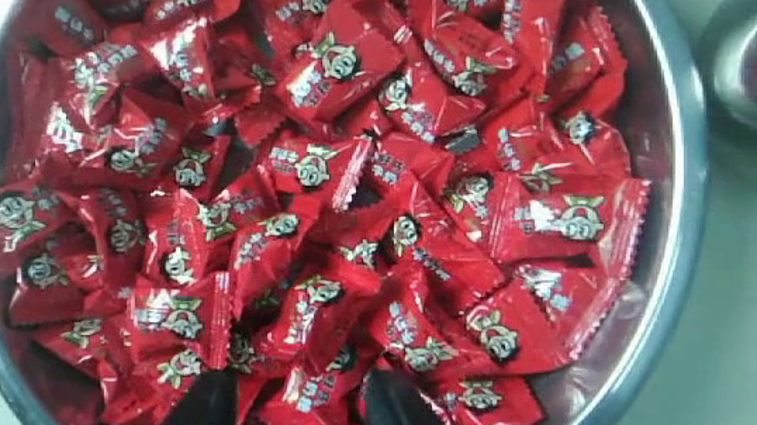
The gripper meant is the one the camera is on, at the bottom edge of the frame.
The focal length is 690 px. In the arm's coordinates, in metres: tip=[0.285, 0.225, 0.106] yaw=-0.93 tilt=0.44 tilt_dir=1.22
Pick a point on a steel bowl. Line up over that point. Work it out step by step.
Steel bowl: pixel (590, 394)
Going straight down, the gripper lands at: (378, 339)
Error right in the picture ≈ 0.061 m
Error up in the picture ≈ -0.009 m
Picture right, in the arm's axes = (cos(yaw), sin(yaw)) = (cos(-0.93), sin(-0.93)) = (0.598, -0.802)
Picture up, in the arm's axes = (-sin(yaw), cos(yaw)) = (0.802, 0.598)
Move = error right * picture right + error up * picture up = 0.061 * (0.598, -0.802) + (-0.009) * (0.802, 0.598) = (0.029, -0.054) m
Goal = tip + move = (0.285, 0.225) + (0.029, -0.054) = (0.314, 0.171) m
Distance to move = sqrt(0.029^2 + (-0.054)^2) = 0.061 m
Already lined up (within 0.02 m)? 0.061 >= 0.02, so no
